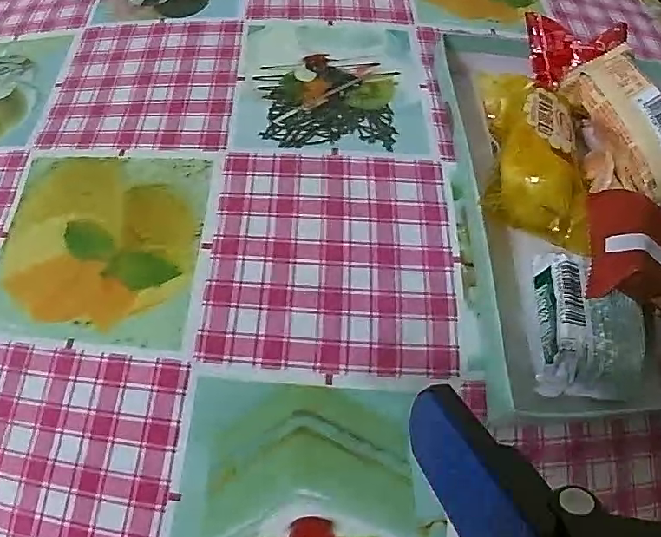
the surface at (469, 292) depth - 10.3 inches
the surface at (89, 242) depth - 10.2 inches
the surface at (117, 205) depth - 10.7 inches
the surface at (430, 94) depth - 12.8 inches
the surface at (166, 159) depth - 11.3 inches
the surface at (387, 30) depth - 13.8 inches
